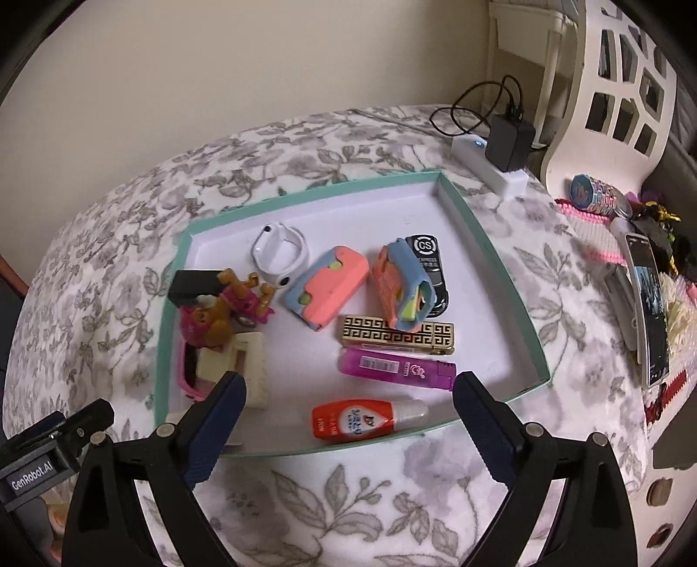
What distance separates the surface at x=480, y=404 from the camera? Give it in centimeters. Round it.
approximately 8 centimeters

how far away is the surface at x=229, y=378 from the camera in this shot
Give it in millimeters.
approximately 97 millimeters

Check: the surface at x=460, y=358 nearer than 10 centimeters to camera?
no

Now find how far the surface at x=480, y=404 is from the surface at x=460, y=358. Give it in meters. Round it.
approximately 0.11 meters

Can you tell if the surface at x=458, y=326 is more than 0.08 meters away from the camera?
yes

